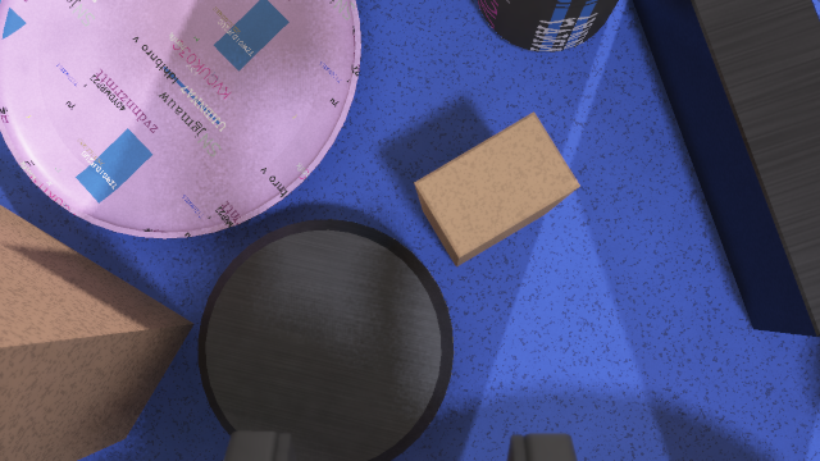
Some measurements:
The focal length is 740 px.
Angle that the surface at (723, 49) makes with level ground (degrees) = 0
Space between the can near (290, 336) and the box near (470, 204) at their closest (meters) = 0.009
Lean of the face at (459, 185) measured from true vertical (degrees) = 90
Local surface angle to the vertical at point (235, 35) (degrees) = 90
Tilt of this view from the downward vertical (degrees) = 6
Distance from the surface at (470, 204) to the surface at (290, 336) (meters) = 0.080
